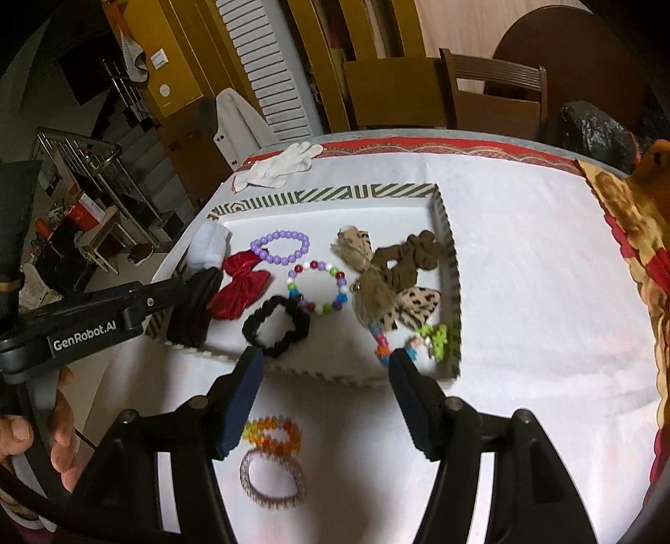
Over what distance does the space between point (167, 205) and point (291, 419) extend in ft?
8.12

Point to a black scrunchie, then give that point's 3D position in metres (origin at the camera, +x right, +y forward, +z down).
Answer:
(277, 320), at (-0.048, 0.258, 0.035)

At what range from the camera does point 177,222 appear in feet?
6.47

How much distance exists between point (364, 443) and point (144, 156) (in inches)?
121.65

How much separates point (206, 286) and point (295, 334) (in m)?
0.13

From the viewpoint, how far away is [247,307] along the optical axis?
0.910 feet

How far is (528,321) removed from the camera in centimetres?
18.5

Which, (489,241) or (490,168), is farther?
(490,168)

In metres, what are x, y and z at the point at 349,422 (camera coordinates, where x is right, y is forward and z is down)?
(0.021, 0.186, 0.109)

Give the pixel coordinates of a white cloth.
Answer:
[545,293]

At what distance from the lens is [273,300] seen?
262 mm

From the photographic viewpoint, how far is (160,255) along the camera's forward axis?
1.90 metres

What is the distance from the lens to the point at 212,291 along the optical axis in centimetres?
28.9

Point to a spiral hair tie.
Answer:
[272,477]

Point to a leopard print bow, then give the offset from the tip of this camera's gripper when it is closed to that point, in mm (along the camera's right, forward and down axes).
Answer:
(413, 310), offset (78, 88, -15)

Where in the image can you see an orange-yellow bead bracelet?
[272,435]

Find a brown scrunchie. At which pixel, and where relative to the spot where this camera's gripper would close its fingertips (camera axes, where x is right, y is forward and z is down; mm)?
(413,251), offset (85, 107, -70)

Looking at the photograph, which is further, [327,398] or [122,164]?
[122,164]

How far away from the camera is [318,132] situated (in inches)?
40.54

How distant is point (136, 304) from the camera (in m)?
0.10

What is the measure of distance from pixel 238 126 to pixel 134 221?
1.64m

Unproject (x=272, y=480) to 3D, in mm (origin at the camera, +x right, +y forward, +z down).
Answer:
(-43, 168, 163)

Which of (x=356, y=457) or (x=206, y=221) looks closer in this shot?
(x=356, y=457)
